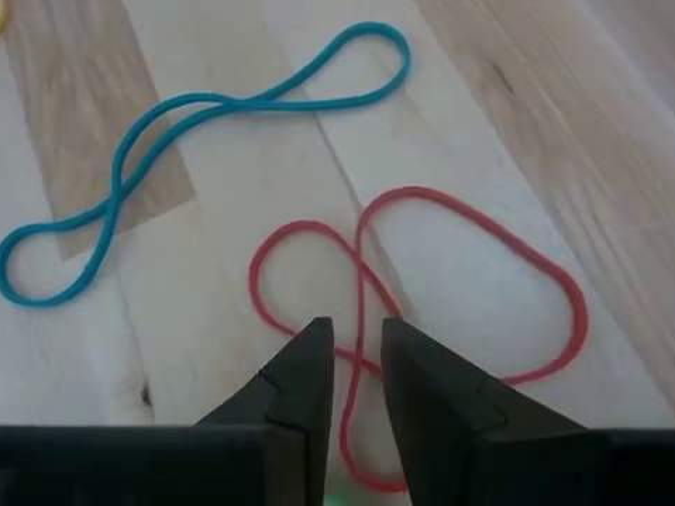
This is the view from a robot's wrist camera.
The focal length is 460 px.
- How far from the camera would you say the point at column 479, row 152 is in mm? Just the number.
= 132
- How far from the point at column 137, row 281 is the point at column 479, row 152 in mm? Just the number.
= 106
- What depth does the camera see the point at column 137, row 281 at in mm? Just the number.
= 133
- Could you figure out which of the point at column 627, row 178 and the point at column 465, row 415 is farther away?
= point at column 627, row 178
